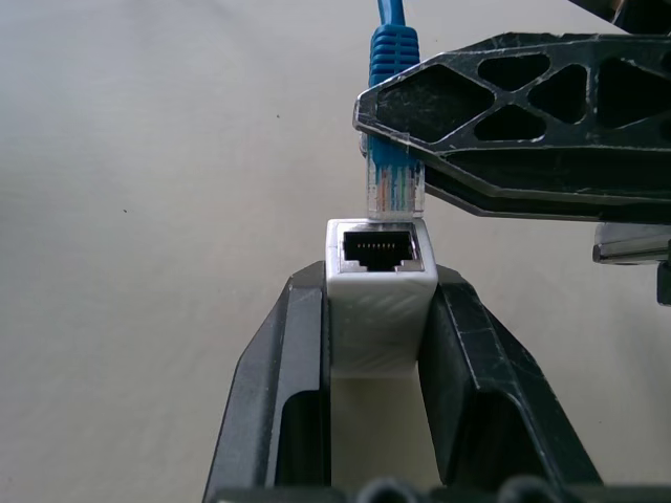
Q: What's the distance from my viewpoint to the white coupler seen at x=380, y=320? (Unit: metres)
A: 0.080 metres
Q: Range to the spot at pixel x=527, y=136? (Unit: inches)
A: 2.6 inches
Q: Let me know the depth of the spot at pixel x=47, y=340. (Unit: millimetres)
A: 96 millimetres
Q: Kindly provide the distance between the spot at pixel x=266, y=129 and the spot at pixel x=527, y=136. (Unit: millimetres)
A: 120 millimetres
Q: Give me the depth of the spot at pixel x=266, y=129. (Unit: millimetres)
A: 165 millimetres
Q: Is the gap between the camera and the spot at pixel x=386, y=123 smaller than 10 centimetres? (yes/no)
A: yes
